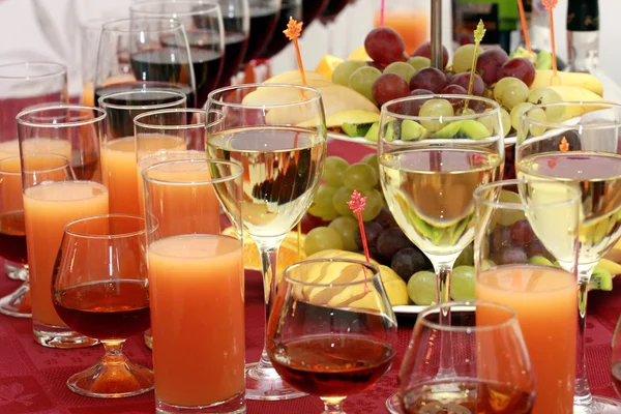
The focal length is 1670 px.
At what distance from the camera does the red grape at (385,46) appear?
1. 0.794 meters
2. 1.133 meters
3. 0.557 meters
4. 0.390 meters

2. 1.133 meters

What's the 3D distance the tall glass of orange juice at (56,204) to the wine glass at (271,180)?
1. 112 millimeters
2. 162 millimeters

2. 162 millimeters

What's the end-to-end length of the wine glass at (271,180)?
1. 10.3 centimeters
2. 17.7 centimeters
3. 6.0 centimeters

2. 17.7 centimeters

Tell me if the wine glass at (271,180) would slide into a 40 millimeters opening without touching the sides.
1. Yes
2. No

2. No

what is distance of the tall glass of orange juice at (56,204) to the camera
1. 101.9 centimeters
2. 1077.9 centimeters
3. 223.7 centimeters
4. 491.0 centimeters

1. 101.9 centimeters

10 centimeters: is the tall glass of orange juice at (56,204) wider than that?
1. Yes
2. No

2. No

